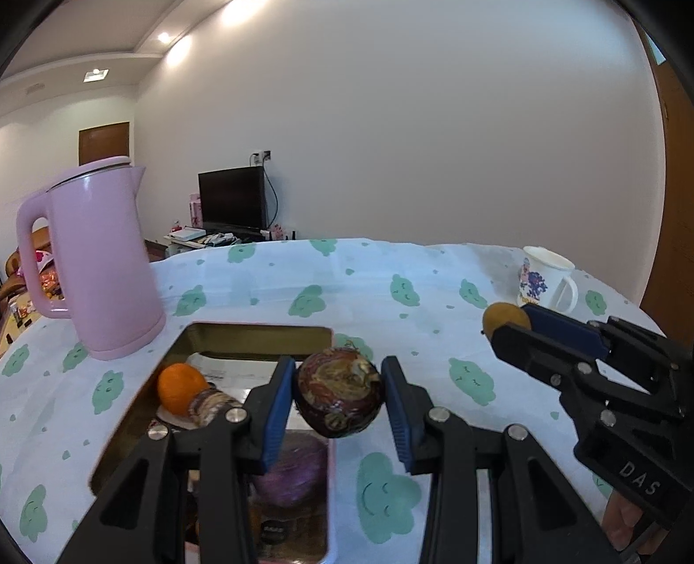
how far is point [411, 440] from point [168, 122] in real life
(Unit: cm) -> Approximately 336.7 cm
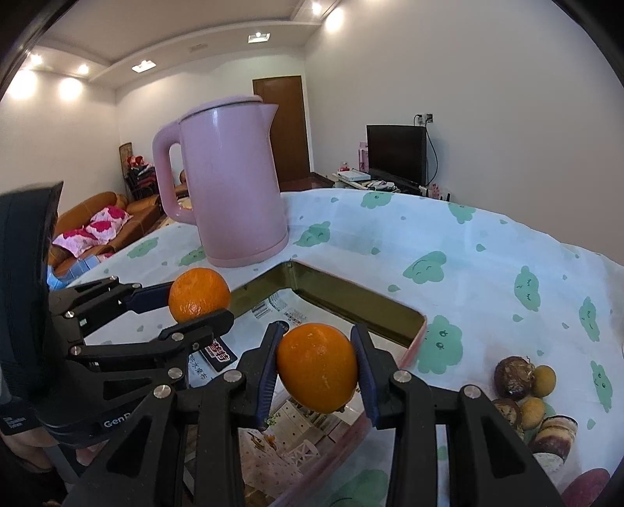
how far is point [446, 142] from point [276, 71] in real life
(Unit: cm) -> Approximately 352.6 cm
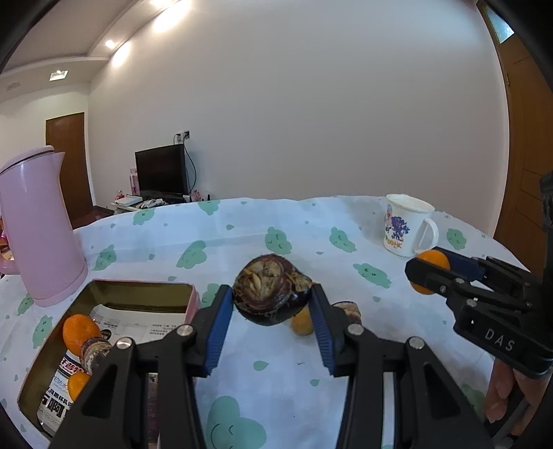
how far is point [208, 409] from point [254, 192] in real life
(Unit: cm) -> Approximately 146.9 cm
